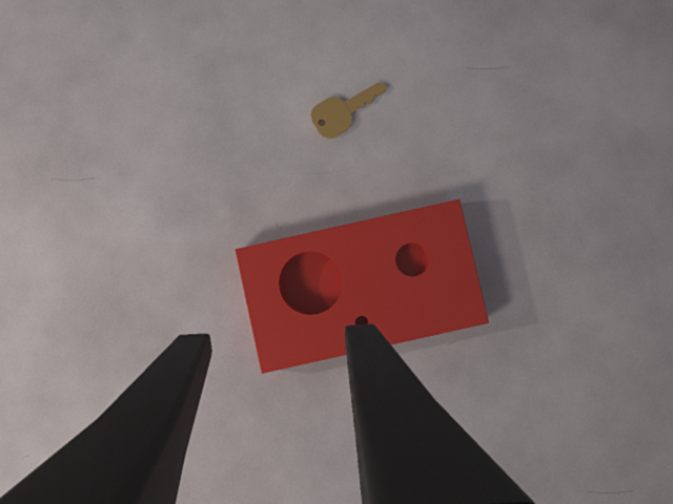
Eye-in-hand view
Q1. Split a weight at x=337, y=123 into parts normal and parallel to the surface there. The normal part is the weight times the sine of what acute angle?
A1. approx. 90°

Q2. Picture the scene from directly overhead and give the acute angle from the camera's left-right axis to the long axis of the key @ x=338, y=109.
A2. approx. 30°

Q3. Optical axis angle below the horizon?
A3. approx. 87°

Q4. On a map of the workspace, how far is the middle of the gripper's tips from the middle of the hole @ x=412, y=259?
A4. approx. 5.5 cm

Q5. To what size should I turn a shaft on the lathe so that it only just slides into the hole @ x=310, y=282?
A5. approx. 3.3 cm

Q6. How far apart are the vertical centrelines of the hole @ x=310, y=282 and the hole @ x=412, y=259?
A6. approx. 5.5 cm

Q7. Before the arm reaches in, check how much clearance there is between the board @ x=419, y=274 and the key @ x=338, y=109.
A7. approx. 5.1 cm

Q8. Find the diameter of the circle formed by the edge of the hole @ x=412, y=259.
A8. approx. 1.8 cm

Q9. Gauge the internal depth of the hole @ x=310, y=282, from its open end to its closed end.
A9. approx. 1.4 cm

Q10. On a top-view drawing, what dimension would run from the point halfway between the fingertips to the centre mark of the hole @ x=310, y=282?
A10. approx. 1.2 cm

